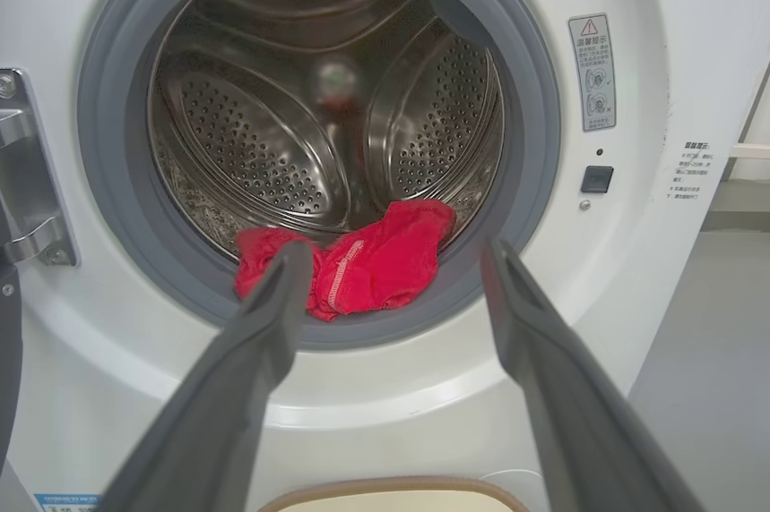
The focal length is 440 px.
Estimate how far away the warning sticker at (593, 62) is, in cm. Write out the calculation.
Real size ≈ 8.0 cm
Endpoints: (587, 16), (603, 129)
Apparent size = √((603 - 587)² + (129 - 16)²) = 114 px
Distance from the camera = focal length · real size / apparent size = 440 · 8.0 / 114 = 30.9 cm
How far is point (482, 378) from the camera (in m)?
0.401
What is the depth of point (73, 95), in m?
0.267
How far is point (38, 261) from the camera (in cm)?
30.6
